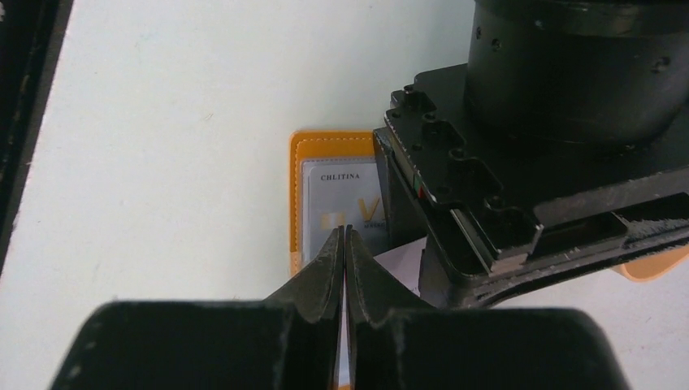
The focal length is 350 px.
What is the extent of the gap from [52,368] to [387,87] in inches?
7.52

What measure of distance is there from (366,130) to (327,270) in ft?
0.279

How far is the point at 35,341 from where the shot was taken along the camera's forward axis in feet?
0.471

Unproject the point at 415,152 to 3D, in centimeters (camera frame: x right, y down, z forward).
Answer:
(2.1, -1.3, 10.9)

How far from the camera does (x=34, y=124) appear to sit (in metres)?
0.120

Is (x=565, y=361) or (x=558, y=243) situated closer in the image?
(x=565, y=361)

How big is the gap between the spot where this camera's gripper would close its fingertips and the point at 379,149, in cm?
3.9

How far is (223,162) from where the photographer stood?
145 millimetres

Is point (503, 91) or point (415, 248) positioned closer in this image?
point (503, 91)

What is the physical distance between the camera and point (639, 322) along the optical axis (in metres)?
0.322

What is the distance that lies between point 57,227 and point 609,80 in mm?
182

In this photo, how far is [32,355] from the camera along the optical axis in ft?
0.476

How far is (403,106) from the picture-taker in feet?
0.416

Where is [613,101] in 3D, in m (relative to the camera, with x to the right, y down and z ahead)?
(0.062, -0.022, 0.081)

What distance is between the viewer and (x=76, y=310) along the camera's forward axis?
5.71 inches

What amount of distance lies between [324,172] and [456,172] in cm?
6.6

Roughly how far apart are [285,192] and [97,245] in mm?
78

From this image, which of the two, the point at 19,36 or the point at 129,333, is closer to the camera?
the point at 129,333

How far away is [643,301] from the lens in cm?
31.0

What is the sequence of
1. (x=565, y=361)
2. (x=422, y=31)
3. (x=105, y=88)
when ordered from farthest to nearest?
(x=422, y=31) → (x=105, y=88) → (x=565, y=361)

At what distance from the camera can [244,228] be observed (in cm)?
15.8

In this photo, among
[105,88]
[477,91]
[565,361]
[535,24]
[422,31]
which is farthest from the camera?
[422,31]

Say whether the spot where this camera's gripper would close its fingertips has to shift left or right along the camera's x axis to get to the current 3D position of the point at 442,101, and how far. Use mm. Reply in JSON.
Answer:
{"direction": "right", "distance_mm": 33}

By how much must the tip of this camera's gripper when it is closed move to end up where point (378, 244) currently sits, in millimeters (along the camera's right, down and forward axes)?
(17, 8, 24)

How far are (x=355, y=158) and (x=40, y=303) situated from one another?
5.58 inches

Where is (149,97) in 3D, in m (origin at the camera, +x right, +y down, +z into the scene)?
(-0.073, -0.036, 0.128)

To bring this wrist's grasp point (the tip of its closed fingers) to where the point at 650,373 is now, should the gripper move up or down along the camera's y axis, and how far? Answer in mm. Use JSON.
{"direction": "down", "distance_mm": 172}
